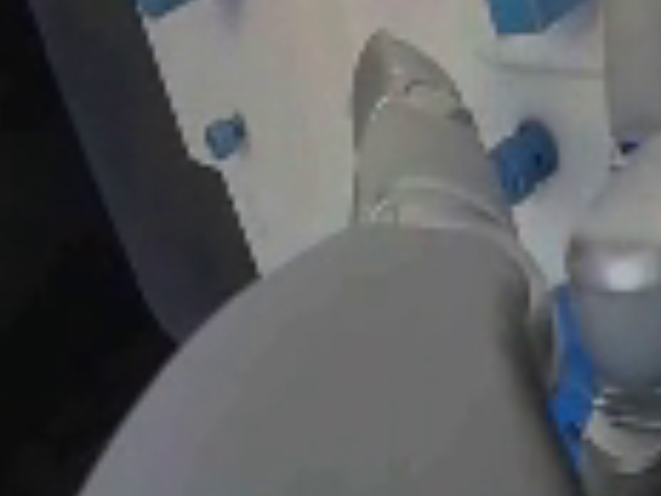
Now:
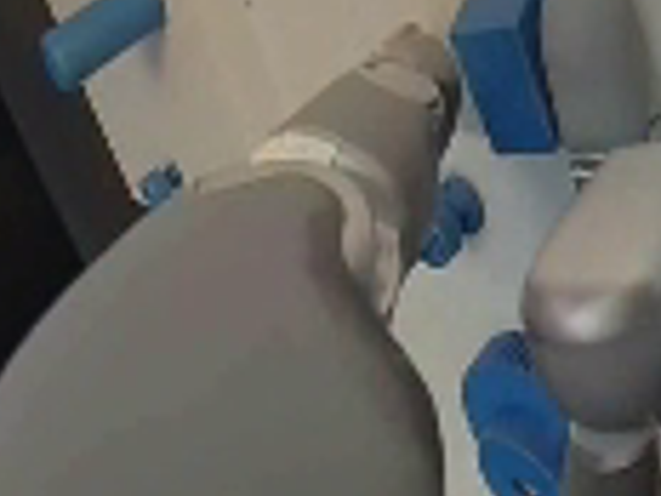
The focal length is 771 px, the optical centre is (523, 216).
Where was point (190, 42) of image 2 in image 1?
out of view
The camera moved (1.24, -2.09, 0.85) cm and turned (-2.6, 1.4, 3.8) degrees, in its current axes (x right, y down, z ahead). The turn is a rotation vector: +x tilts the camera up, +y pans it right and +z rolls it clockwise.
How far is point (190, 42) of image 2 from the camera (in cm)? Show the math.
Same point in image 1: out of view, so can't triangulate
Estimated depth ≈ 22.8 cm
